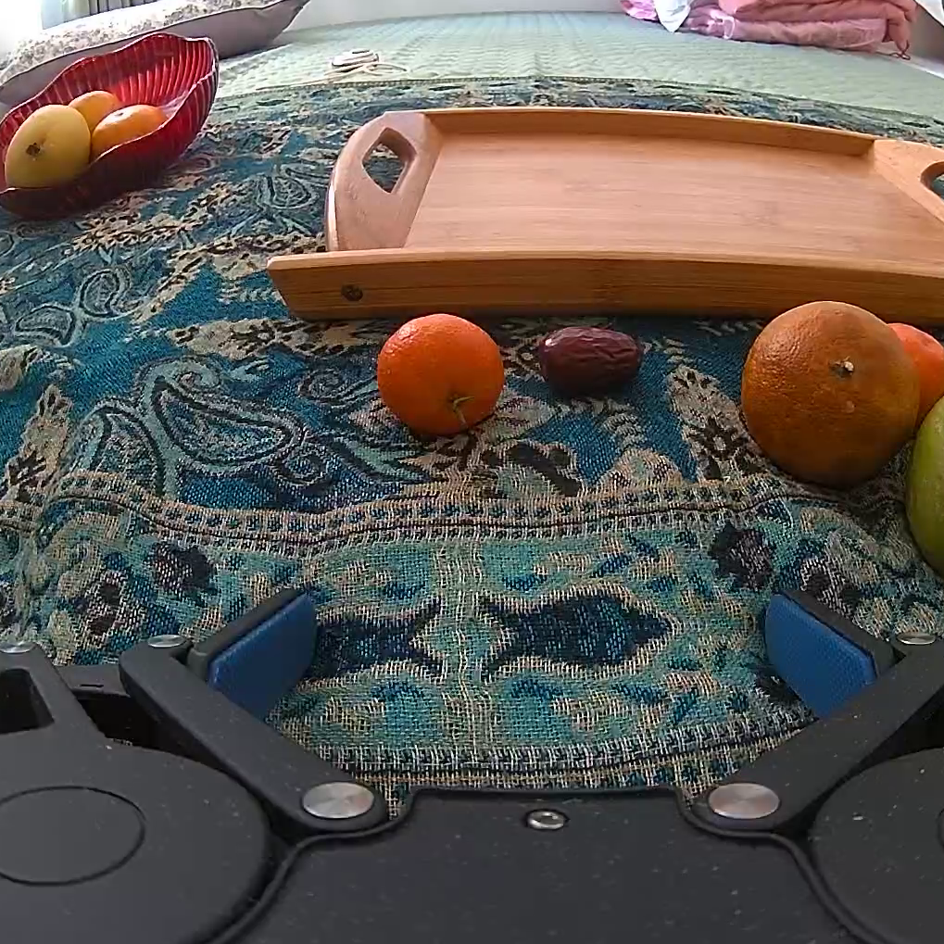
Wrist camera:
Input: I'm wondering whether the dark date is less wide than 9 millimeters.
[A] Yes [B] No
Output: B
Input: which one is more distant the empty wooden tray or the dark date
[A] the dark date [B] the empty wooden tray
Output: B
